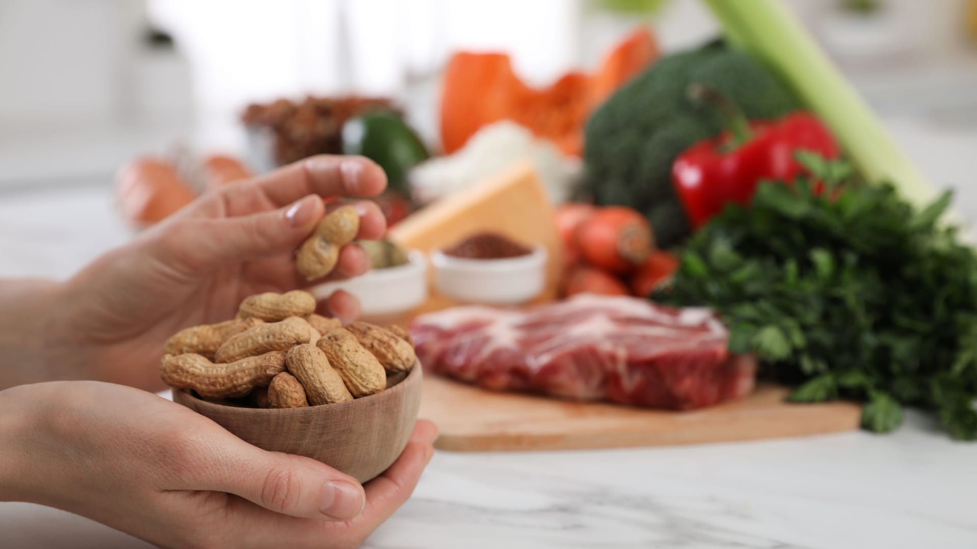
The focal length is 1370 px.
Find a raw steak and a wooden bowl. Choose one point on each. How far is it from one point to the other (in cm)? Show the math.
Raw steak: at (589, 351), depth ≈ 67.4 cm
Wooden bowl: at (327, 427), depth ≈ 50.0 cm
Difference in the image plane ≈ 11.0 cm
Depth difference = 67.4 - 50.0 = 17.4 cm
Straight-line distance = √(difference in the image plane² + depth difference²) = √(11.0² + 17.4²) = 20.6 cm
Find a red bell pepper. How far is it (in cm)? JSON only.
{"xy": [745, 157], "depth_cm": 85.0}
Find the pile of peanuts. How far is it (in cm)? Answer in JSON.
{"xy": [286, 357], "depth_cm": 51.4}
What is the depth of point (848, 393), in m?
0.683
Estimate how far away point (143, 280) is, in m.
0.609
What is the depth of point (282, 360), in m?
0.514
